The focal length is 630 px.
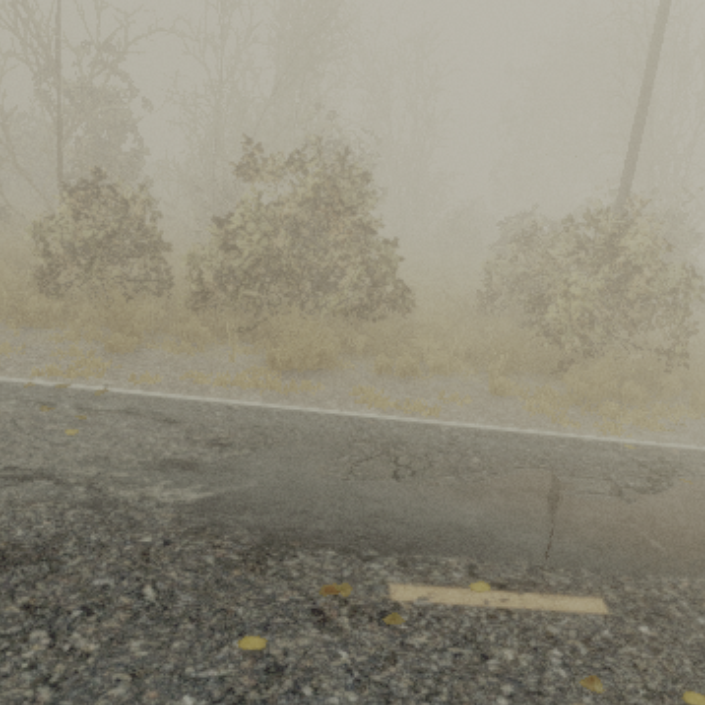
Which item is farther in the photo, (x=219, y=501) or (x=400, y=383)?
(x=400, y=383)

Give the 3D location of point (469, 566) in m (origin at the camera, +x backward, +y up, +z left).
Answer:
(-4.47, -1.58, -0.87)

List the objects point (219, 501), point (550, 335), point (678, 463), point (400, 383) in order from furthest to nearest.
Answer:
point (550, 335) → point (400, 383) → point (678, 463) → point (219, 501)

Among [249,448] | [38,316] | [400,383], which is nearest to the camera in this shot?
[249,448]

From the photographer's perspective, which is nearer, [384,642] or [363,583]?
[384,642]

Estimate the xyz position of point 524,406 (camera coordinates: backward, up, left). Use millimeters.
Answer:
(-8866, -808, -2524)

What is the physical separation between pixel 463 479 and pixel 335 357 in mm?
4251

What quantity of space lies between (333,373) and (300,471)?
3.98 m

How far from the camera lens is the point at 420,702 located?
3230 mm

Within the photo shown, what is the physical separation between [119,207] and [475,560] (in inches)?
396

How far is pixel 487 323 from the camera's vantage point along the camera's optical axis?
1306 cm

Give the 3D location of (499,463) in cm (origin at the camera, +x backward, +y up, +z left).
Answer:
(-642, -119, -156)

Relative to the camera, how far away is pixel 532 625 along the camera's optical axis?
387 cm

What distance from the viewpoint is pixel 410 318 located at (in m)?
14.3

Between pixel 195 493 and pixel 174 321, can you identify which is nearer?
pixel 195 493

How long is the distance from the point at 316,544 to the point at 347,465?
1470 mm

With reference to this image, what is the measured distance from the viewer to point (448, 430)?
7.35m

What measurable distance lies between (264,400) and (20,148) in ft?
75.9

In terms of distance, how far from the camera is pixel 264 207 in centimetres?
1203

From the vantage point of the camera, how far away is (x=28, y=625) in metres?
3.63

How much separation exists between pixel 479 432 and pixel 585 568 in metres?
2.94
